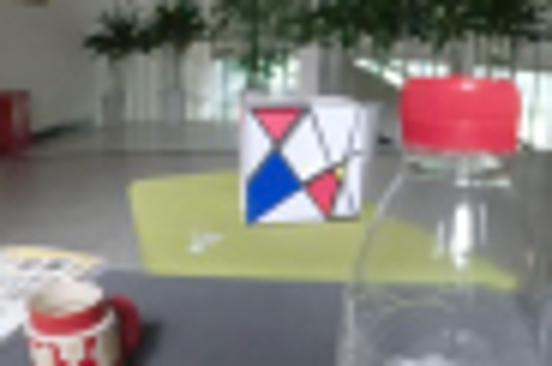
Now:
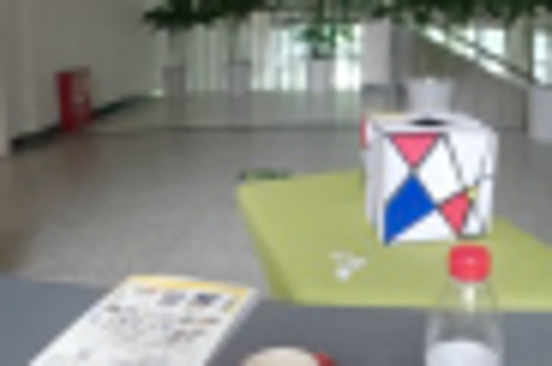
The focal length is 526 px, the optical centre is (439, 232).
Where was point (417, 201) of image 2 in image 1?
[281, 179]
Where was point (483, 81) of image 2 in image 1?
hidden
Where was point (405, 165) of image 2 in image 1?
[267, 140]
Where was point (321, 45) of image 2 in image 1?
[256, 75]
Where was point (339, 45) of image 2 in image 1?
[273, 75]
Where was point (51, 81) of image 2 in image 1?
out of view
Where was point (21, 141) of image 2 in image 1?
out of view
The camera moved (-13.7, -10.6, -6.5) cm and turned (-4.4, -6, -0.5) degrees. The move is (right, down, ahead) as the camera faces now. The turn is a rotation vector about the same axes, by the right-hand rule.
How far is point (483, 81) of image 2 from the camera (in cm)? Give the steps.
In image 1: hidden, so can't triangulate
Depth by eye ≈ 498.9 cm
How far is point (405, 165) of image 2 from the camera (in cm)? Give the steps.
In image 1: (267, 140)
Lens distortion: too large to triangulate
Depth by eye ≈ 92.0 cm
